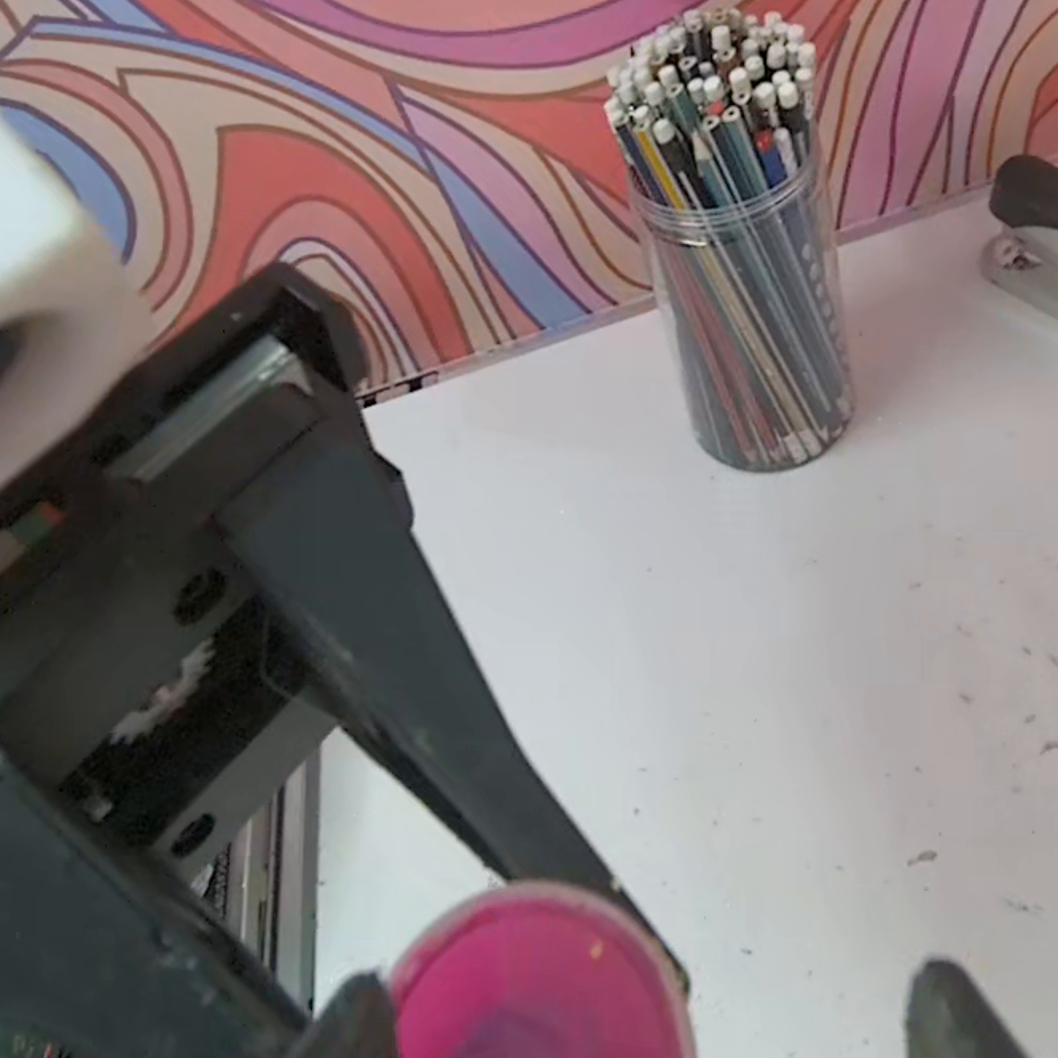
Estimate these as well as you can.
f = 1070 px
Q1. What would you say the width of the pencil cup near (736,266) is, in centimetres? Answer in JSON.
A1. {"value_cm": 7}

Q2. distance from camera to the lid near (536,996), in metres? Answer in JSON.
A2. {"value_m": 0.10}

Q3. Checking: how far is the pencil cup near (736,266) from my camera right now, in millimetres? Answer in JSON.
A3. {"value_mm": 448}

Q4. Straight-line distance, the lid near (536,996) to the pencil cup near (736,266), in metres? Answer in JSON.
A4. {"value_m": 0.36}

